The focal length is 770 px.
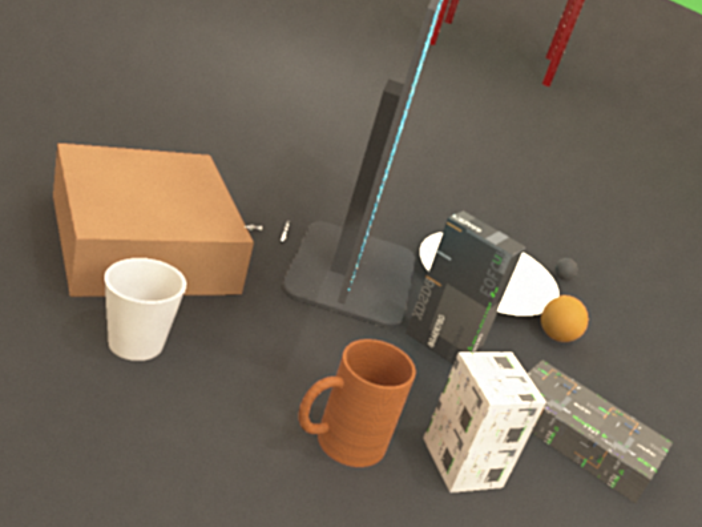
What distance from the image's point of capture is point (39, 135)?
122.3 cm

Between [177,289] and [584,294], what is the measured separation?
0.693m

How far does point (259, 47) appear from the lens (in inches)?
74.37

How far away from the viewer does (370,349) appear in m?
0.810

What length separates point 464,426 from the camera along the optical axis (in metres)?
0.779

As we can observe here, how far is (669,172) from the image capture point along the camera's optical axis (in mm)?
1945

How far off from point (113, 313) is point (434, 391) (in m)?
0.378

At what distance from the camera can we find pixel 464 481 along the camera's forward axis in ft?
2.611

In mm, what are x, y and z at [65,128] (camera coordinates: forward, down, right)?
(1265, -214, -449)

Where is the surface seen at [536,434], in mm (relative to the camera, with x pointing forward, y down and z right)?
(910, 204, 222)

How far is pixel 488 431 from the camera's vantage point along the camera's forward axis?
761 mm

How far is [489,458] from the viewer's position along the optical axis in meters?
0.787

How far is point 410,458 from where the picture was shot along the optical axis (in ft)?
2.717

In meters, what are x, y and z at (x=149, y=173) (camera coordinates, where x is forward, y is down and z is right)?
(1.042, -0.118, -0.263)

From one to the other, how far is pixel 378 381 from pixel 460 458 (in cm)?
11.9

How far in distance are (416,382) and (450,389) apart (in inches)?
5.27

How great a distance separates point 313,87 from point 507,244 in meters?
0.955
